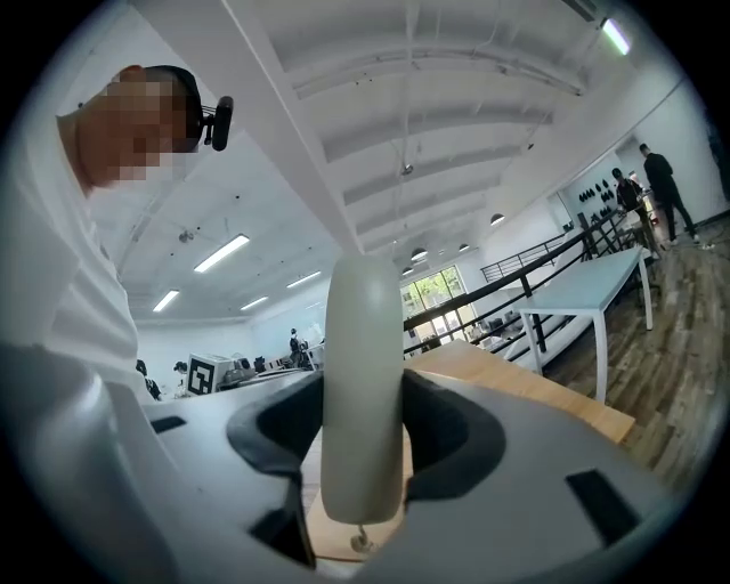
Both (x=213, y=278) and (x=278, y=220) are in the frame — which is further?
(x=213, y=278)

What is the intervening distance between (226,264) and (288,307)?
9.031ft

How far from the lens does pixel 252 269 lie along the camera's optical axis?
4.70 meters

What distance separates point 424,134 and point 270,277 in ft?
19.43

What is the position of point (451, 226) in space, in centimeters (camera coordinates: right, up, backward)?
(360.8, 260.8, -650.0)

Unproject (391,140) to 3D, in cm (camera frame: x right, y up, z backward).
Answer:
(43.4, 234.8, -221.5)

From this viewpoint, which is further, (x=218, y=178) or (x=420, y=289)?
(x=420, y=289)

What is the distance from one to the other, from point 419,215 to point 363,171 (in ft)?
9.59

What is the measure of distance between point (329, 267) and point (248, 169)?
14.208 ft

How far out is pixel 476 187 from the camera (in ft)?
14.91

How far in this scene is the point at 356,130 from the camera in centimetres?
202.8

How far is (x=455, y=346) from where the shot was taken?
1.10 metres

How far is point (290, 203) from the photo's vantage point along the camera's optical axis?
3.02 meters

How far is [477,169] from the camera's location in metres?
3.76

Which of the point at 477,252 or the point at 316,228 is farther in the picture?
the point at 477,252

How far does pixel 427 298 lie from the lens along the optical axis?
24.280ft

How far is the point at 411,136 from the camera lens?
2296 millimetres

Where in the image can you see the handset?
(362, 378)
